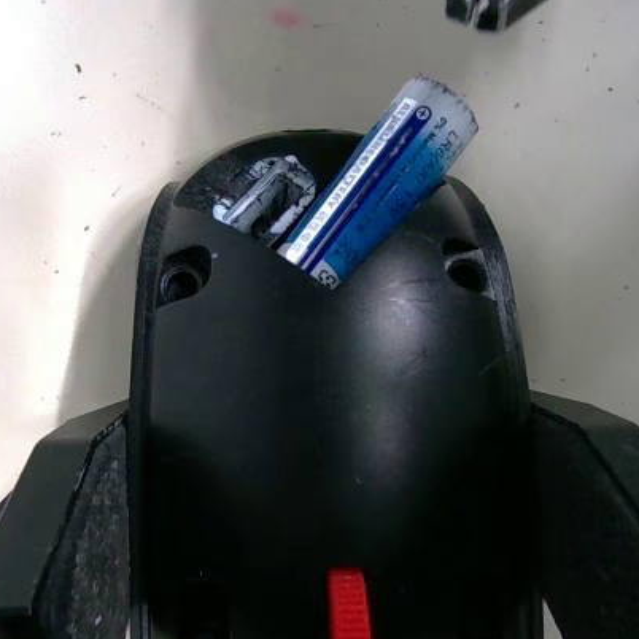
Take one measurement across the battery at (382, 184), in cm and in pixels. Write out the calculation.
Physical size ≈ 1.2 cm
Edge pixels: (350, 159), (413, 208)
Size in pixels = √((413 - 350)² + (208 - 159)²) = 80 px
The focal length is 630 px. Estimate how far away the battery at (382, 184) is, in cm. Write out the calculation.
Depth = focal length × physical size / size in pixels = 630 × 1.2 / 80 = 9.4 cm
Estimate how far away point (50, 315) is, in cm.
11.2
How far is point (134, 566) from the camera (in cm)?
8.1
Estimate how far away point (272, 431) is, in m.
0.08
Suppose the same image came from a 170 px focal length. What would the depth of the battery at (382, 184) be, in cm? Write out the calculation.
Depth = focal length × physical size / size in pixels = 170 × 1.2 / 80 = 2.5 cm
